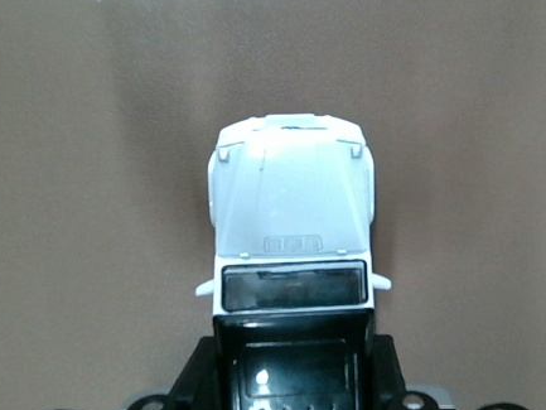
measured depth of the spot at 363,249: 14.1 centimetres.
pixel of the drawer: No drawer in this image.
